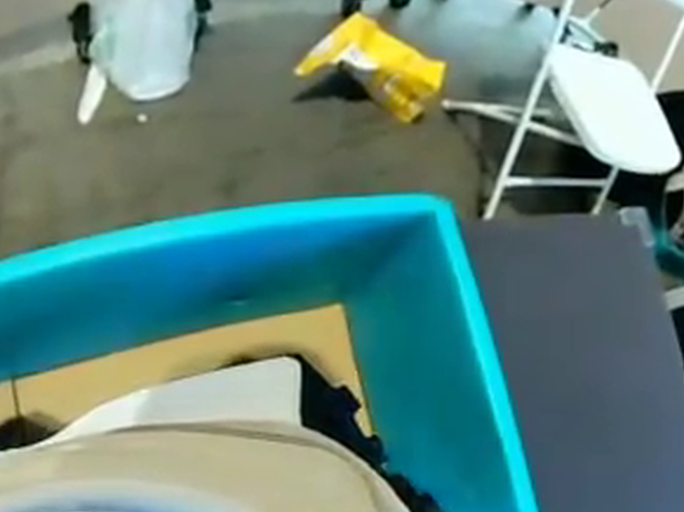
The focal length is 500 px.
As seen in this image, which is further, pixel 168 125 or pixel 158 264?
pixel 168 125

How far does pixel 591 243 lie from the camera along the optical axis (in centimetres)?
39.8

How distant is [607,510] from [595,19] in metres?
2.058

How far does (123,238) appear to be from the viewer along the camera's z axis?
154 millimetres

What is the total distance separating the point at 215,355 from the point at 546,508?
0.256 metres

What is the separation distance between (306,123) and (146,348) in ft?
3.615

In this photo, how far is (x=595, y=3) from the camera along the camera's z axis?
1643mm

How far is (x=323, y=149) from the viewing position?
1276mm

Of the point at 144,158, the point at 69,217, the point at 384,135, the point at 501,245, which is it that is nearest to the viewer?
the point at 501,245

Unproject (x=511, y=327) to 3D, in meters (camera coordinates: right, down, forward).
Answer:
(0.125, 0.051, 0.349)

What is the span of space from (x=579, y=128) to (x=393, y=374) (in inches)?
37.38

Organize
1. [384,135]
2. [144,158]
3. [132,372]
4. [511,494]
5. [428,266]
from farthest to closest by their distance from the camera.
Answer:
[384,135] → [144,158] → [132,372] → [428,266] → [511,494]

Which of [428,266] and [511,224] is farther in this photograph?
[511,224]

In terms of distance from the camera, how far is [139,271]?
171 mm

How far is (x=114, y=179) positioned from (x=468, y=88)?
1094 mm

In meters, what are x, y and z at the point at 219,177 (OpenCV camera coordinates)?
(-0.297, -0.198, 1.173)

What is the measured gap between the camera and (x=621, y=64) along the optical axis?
3.738 feet

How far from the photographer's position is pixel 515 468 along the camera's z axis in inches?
6.19

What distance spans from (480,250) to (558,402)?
0.433ft

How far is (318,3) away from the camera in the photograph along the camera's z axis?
1477 millimetres

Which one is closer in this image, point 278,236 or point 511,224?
point 278,236

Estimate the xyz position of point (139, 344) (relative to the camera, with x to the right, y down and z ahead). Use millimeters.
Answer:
(-117, 45, 265)

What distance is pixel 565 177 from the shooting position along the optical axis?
1482 mm
